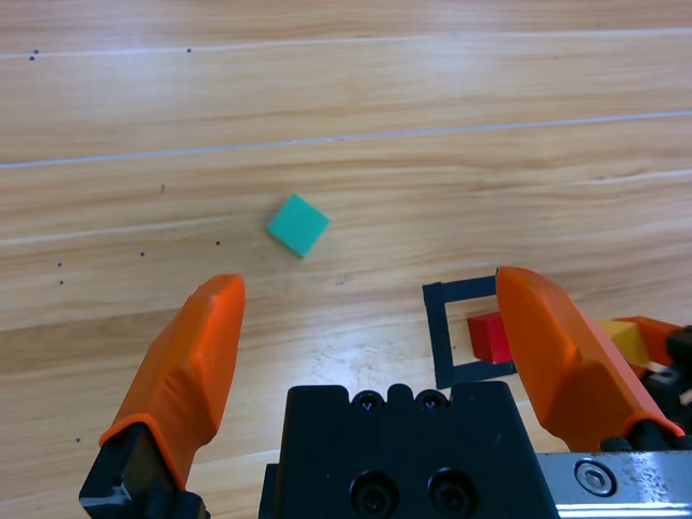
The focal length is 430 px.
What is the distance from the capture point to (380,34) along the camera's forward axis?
1.432 feet

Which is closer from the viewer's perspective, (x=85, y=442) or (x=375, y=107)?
(x=85, y=442)

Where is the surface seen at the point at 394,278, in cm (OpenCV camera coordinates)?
(4.8, 1.5, 41.8)

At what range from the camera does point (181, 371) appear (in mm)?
91

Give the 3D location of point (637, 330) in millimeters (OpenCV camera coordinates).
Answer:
(204, 47, 294)

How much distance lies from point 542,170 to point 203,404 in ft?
1.47

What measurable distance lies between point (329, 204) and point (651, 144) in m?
0.37

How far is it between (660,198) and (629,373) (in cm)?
49.0

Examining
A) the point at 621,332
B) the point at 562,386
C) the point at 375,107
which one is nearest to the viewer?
the point at 562,386

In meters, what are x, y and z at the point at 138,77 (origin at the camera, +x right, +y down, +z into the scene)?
(-0.194, -0.175, 0.397)

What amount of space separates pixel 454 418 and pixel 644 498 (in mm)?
30

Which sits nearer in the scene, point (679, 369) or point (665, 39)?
point (679, 369)

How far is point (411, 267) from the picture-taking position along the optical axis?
1.384 ft

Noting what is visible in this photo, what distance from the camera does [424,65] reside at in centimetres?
44.1

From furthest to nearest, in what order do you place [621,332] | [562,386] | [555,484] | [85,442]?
[85,442]
[621,332]
[562,386]
[555,484]

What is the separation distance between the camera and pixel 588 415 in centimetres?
9.4

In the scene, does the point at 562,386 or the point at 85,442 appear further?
the point at 85,442

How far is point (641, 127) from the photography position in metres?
0.47

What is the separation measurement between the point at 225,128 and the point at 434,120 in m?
0.21

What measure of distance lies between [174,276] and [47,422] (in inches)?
6.38

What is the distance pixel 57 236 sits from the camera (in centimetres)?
37.4

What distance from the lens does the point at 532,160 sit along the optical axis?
451 millimetres

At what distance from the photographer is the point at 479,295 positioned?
16.95 inches
